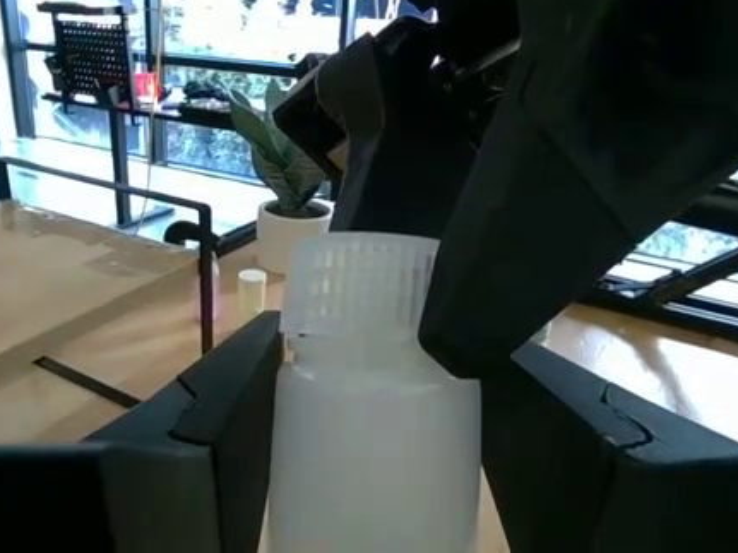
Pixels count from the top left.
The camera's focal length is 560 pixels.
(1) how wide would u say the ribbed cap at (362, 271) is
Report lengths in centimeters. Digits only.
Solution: 1.6
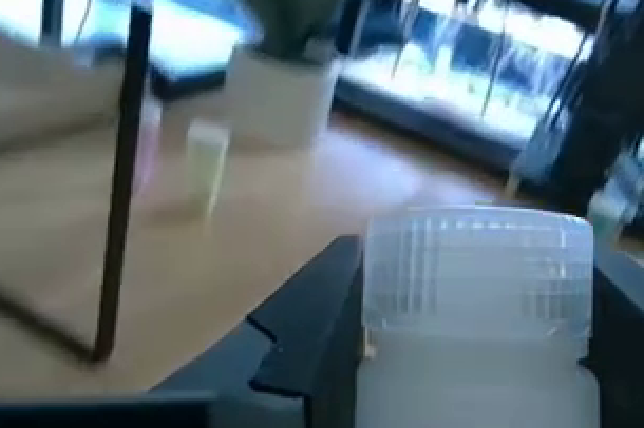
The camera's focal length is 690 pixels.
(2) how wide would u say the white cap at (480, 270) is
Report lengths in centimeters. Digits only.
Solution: 1.6
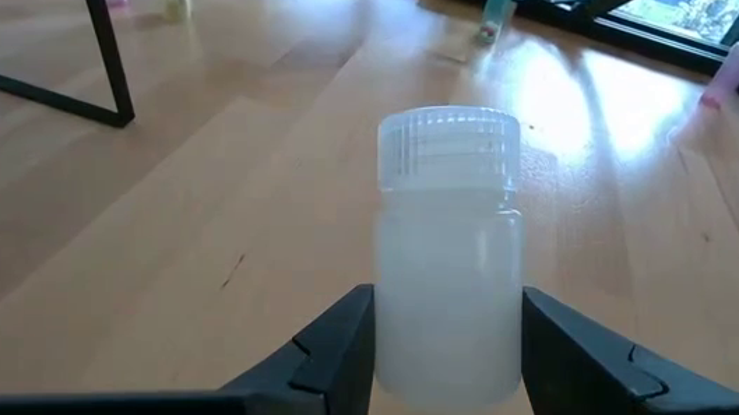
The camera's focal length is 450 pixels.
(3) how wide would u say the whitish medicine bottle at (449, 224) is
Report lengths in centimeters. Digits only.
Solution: 3.0
